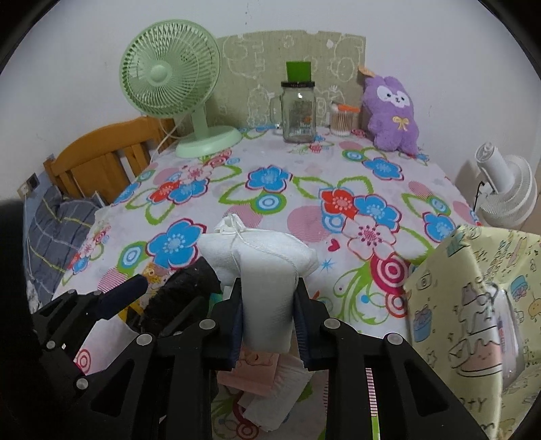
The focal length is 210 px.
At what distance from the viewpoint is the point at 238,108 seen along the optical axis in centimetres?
50.0

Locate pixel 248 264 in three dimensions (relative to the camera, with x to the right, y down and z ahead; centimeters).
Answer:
(-1.0, 1.6, 10.3)

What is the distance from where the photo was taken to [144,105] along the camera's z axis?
0.987 ft

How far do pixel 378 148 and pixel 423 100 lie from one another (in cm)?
27.5

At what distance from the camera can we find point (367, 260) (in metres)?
0.203

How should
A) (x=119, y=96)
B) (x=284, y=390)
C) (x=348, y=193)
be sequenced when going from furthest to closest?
(x=119, y=96) > (x=348, y=193) > (x=284, y=390)

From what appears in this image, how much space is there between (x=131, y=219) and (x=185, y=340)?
30.4cm

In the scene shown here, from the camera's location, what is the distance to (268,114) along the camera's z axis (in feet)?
1.667

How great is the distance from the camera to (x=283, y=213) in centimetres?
26.4

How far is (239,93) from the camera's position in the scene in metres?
0.468

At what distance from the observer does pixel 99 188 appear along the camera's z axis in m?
0.693

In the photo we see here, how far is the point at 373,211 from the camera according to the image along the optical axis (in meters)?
0.254

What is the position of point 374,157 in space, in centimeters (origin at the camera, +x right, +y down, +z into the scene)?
(21.3, -15.0, 36.3)

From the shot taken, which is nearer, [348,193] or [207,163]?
[348,193]

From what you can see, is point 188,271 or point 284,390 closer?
point 284,390

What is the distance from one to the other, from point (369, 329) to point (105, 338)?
269mm

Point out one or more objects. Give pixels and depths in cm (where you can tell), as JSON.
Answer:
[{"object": "floral tabletop", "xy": [304, 189], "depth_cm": 29.7}, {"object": "white pouch", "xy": [266, 270], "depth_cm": 10.1}, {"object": "yellow printed box", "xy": [466, 305]}]
